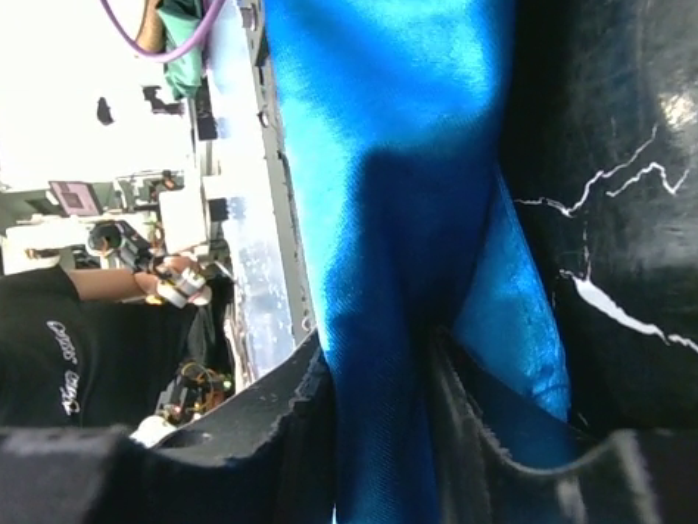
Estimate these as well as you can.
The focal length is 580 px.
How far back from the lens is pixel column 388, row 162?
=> ~0.10 m
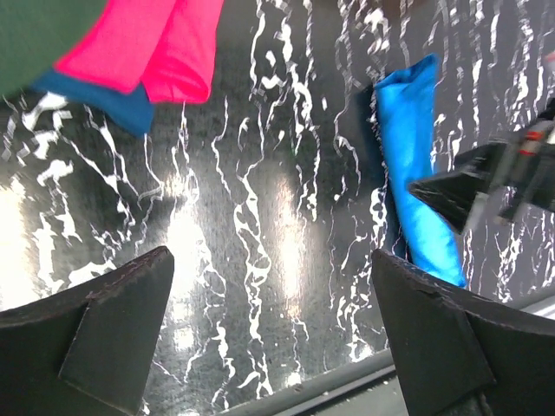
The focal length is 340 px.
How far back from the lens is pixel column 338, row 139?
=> ~0.35 m
